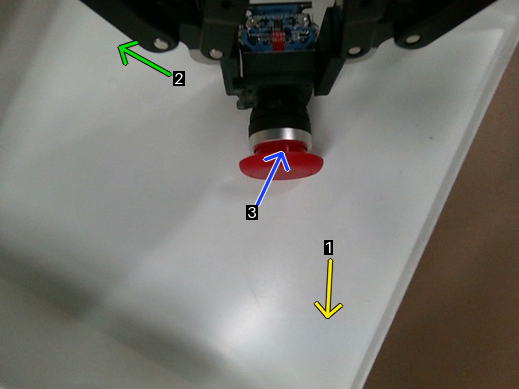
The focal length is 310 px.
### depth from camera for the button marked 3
13.7 cm.

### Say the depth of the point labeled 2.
18.1 cm.

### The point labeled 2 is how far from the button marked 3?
12.1 cm.

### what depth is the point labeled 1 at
16.1 cm.

